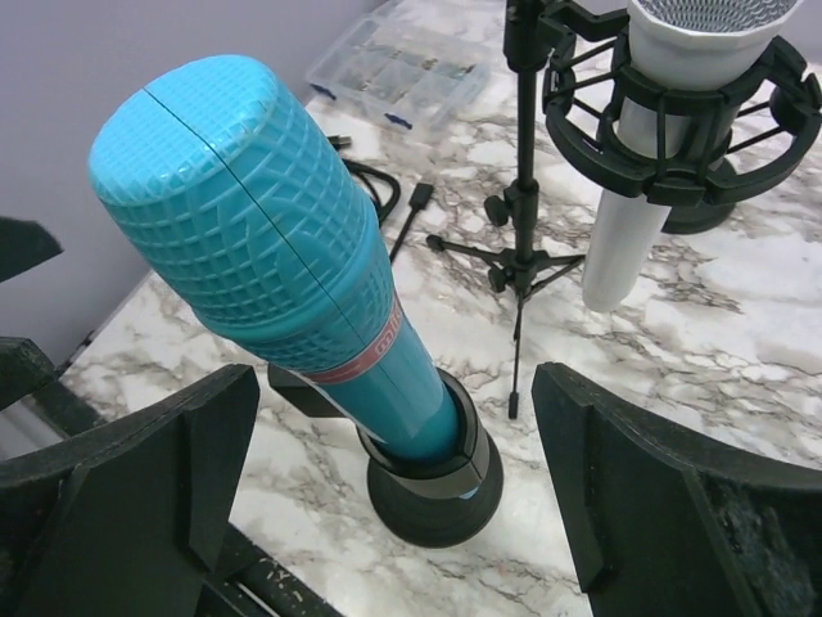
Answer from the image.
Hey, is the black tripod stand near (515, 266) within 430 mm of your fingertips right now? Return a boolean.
true

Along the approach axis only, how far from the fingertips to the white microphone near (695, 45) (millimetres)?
Roughly 77 mm.

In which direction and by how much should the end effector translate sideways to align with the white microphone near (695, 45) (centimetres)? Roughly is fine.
About 9 cm right, I think.

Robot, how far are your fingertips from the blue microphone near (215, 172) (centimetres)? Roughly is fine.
That's about 9 cm.

